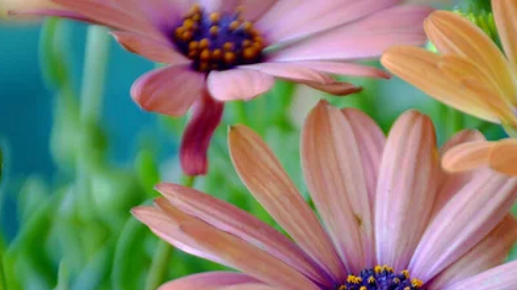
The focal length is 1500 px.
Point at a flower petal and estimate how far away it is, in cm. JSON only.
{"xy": [406, 189], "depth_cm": 19.3}
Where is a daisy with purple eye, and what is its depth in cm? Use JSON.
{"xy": [386, 252], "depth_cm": 20.1}
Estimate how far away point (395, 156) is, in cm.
19.2
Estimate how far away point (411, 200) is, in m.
0.194
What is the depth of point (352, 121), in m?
0.199
